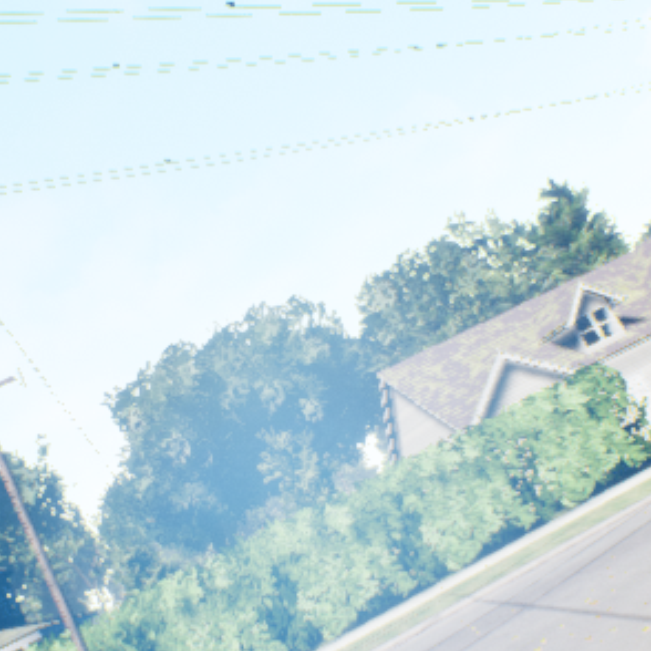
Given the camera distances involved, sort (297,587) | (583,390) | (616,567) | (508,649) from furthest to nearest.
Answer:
1. (583,390)
2. (297,587)
3. (616,567)
4. (508,649)

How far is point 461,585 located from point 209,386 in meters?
55.8

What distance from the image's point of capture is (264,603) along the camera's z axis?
16885mm

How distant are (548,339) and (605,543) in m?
20.4

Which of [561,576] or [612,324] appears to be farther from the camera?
[612,324]

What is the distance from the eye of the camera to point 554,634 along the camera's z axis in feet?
32.2

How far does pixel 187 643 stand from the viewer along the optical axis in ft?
53.3

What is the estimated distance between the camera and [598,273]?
129ft

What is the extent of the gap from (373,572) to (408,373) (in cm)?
1799

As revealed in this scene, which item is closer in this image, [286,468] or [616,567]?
[616,567]

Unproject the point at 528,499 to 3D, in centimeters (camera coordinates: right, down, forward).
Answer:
(528, 472, 1898)

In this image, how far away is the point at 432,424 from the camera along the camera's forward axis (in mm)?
33193

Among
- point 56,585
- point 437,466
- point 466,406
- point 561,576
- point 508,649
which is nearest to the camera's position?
point 508,649

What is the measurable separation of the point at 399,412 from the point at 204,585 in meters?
20.7

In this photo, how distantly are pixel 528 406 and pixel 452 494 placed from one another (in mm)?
3316

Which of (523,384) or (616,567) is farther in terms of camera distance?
(523,384)

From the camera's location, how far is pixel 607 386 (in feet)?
67.0

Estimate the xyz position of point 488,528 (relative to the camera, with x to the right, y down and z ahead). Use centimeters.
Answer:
(414, 535, 1838)

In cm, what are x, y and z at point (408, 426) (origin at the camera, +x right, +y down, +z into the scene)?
(404, 530, 3602)

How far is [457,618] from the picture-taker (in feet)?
44.2

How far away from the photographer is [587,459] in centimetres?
1939

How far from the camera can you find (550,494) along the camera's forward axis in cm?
1929

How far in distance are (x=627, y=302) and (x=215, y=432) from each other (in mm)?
43751
